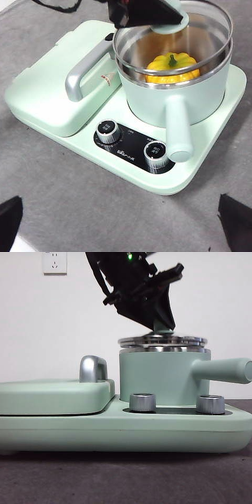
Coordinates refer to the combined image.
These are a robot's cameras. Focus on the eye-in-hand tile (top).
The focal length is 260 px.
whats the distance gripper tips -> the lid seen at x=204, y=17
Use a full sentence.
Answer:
The gap from the gripper tips to the lid seen at x=204, y=17 is around 34cm.
